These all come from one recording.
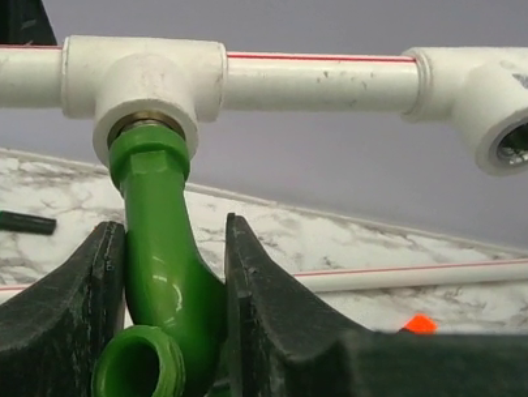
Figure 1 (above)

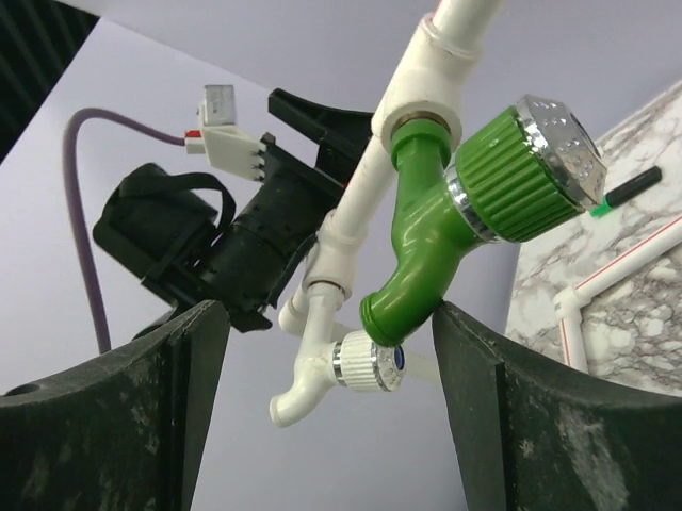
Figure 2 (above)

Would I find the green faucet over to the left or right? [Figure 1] left
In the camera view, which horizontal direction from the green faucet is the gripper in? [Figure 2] left
